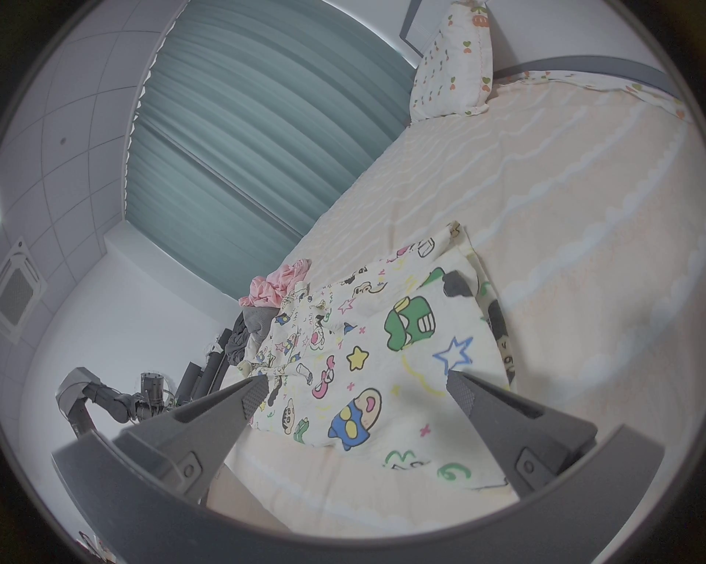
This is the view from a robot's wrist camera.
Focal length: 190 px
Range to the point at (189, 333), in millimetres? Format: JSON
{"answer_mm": 2017}
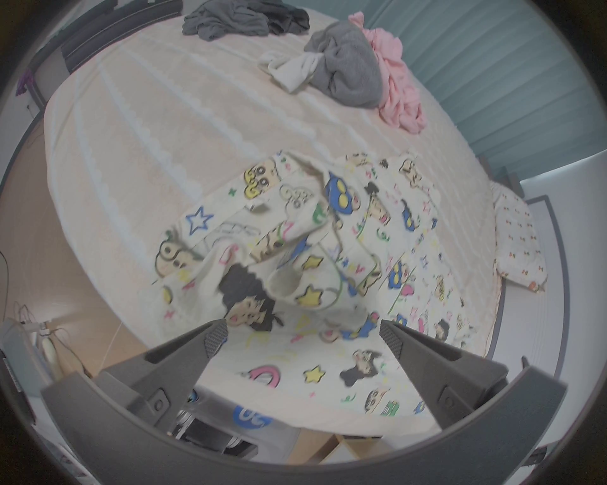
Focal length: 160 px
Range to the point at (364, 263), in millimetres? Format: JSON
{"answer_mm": 175}
